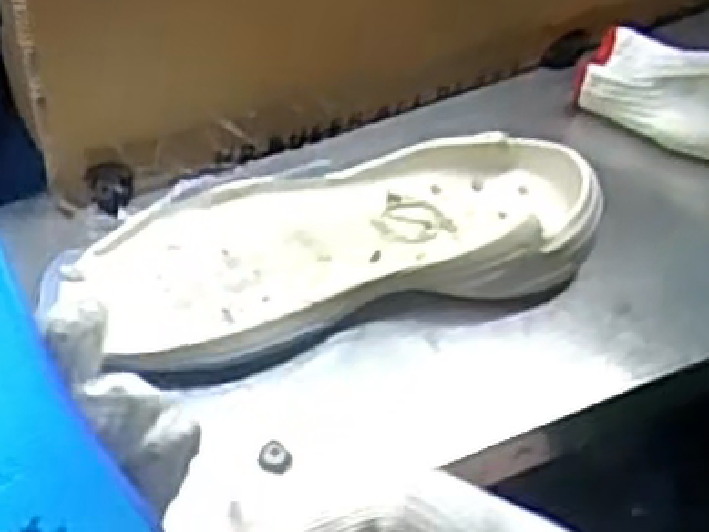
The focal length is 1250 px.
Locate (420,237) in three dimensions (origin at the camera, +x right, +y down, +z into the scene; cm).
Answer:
(3.3, -1.4, 65.9)

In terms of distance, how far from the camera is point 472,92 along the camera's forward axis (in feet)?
2.472

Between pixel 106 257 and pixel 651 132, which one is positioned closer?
pixel 106 257

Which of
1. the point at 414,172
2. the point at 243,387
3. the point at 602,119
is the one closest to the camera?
the point at 243,387

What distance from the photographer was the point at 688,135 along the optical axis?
2.395 ft

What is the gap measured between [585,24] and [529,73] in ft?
0.163

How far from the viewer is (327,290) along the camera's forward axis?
636 mm

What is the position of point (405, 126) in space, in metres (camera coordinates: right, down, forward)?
(0.028, -0.079, 0.731)

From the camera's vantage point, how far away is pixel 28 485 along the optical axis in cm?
29.4

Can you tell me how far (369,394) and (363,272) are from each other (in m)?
0.064

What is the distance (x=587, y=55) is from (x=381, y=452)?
0.946 feet

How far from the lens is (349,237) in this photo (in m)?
0.659

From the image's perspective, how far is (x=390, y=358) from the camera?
2.094ft

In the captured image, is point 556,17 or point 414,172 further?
point 556,17

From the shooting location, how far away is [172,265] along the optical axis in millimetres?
639

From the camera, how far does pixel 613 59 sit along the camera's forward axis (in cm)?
76.8

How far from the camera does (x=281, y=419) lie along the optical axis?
0.613m

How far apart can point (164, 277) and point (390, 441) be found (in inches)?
5.55

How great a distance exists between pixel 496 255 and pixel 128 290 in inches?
7.30

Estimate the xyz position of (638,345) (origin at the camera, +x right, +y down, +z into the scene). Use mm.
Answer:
(144, 41, 657)

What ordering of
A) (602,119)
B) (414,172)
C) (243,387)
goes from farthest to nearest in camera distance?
(602,119) → (414,172) → (243,387)

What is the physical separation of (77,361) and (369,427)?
0.328m
